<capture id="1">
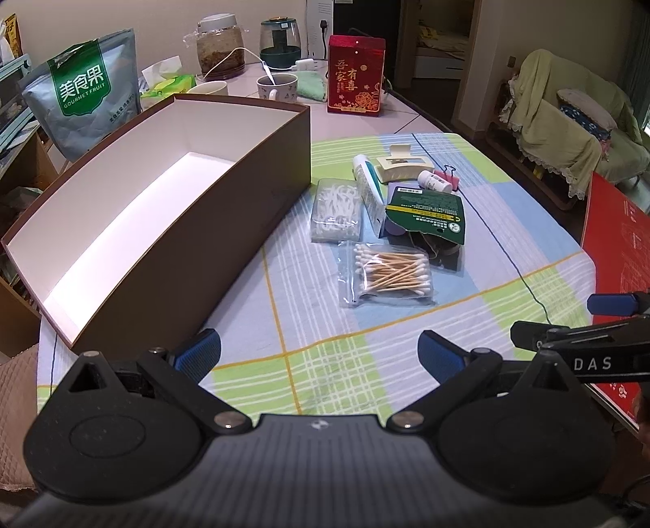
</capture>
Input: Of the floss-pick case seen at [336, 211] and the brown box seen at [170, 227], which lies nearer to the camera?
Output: The brown box, I think.
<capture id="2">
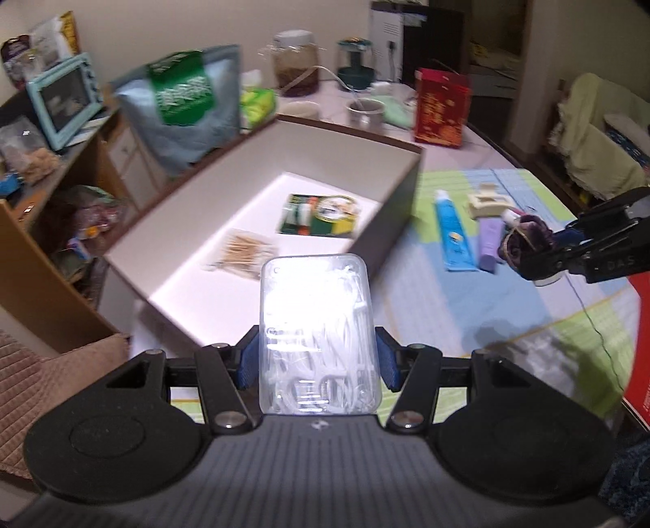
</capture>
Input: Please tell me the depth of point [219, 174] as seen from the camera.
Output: Somewhere near 40.4 cm.
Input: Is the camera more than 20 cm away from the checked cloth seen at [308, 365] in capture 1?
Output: yes
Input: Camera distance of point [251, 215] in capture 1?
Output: Estimated at 30.2 cm.
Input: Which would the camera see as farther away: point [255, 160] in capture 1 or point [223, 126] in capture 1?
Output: point [223, 126] in capture 1
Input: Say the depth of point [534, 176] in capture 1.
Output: Somewhere near 168.0 cm.
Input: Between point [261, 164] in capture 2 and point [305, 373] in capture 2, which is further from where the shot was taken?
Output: Point [261, 164] in capture 2 is the more distant one.
